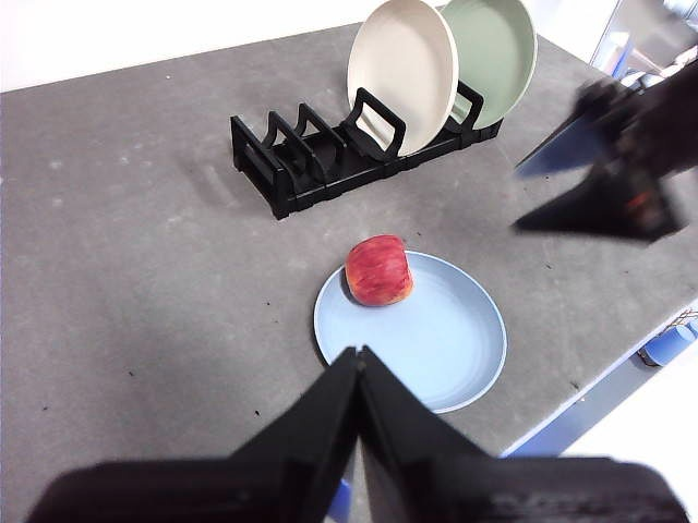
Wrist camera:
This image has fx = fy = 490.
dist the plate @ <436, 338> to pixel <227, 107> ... 48.2 centimetres
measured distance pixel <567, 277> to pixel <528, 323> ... 9.6 centimetres
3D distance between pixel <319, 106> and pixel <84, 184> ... 35.6 centimetres
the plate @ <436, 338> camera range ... 51.8 centimetres
